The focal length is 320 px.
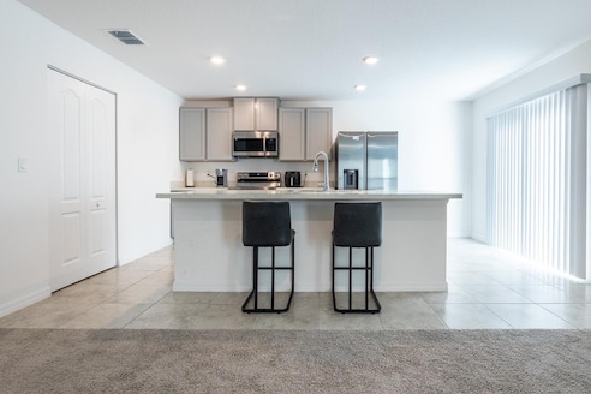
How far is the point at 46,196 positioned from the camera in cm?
287

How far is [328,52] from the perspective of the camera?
3444 millimetres

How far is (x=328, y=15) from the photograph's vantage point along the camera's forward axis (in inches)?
103

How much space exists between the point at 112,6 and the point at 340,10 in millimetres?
1869

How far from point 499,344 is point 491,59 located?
3.17 metres

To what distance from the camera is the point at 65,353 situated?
205 centimetres

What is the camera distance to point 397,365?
75.0 inches

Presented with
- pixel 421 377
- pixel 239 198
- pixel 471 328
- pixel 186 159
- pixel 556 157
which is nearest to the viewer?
pixel 421 377

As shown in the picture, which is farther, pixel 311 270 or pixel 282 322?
pixel 311 270

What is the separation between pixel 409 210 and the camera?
3.03 m

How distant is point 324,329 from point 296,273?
807mm

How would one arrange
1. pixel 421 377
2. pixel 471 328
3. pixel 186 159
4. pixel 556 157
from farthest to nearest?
pixel 186 159
pixel 556 157
pixel 471 328
pixel 421 377

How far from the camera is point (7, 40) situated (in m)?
2.48

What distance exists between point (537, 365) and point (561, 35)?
305 cm

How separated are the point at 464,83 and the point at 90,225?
523 centimetres

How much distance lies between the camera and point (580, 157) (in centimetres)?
323

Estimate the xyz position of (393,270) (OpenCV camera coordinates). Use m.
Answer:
(0.94, 0.70, 3.08)

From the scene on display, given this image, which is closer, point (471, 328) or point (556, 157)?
point (471, 328)

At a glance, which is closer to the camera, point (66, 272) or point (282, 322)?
point (282, 322)

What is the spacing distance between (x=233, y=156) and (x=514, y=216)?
4.44 m

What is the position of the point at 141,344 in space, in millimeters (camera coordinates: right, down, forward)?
(-1007, 955, 2165)

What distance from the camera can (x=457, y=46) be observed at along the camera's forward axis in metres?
3.26

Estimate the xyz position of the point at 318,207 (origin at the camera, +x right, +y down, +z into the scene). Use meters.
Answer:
(0.23, 0.09, 3.04)
